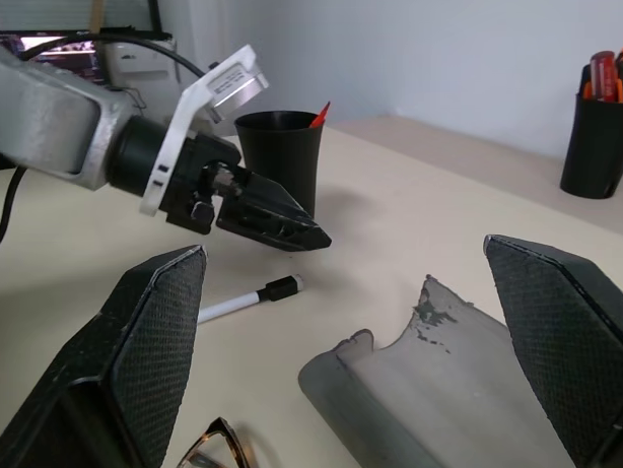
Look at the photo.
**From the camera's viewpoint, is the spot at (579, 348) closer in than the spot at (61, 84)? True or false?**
True.

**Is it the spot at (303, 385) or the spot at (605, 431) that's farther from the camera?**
spot at (303, 385)

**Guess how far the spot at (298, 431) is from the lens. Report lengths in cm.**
22.0

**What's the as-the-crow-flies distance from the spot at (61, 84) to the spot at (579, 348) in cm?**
25.9

